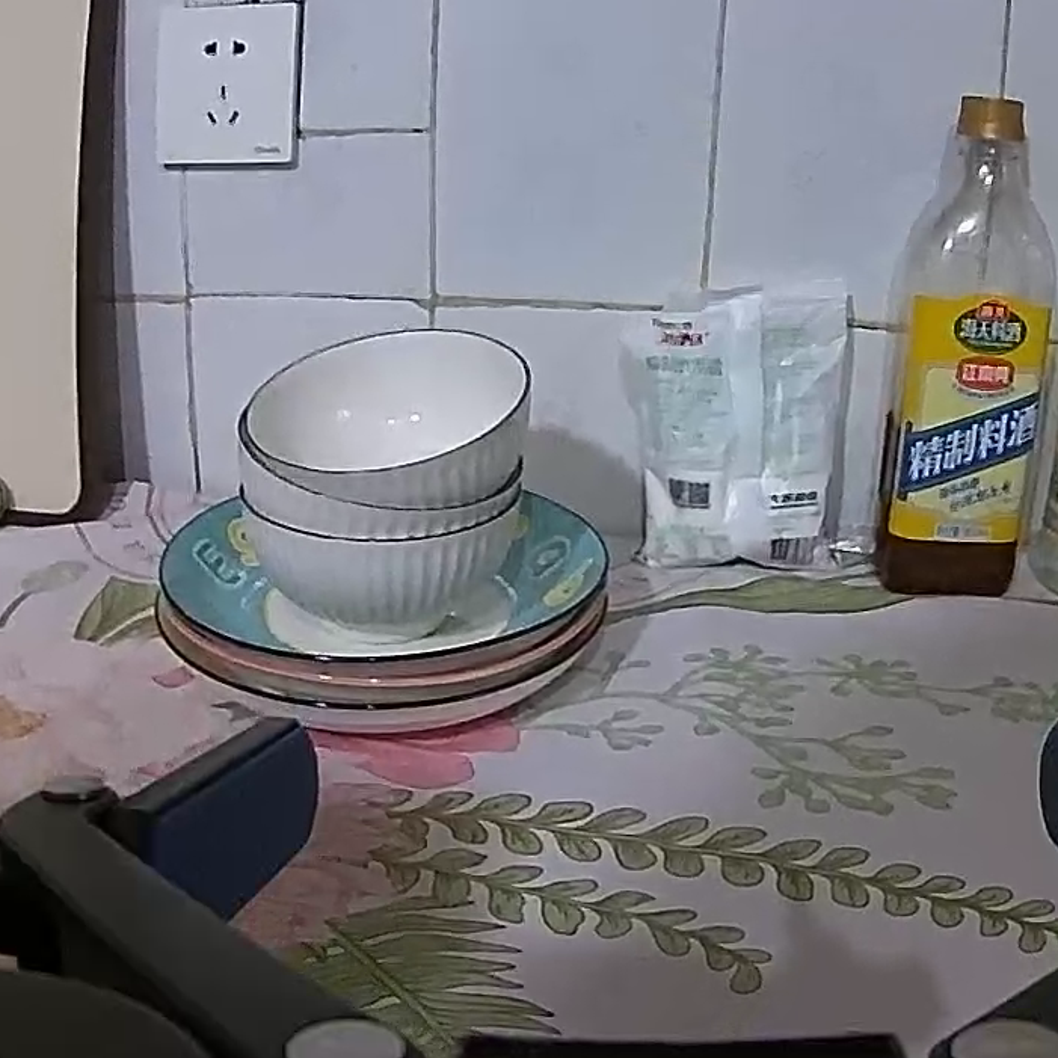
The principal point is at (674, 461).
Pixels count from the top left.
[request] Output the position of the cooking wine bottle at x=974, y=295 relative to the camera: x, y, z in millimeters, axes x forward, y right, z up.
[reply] [544, 150, 89]
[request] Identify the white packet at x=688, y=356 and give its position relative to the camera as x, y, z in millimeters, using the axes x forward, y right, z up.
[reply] [586, 8, 60]
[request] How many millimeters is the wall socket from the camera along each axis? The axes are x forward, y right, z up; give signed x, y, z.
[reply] [565, -249, 228]
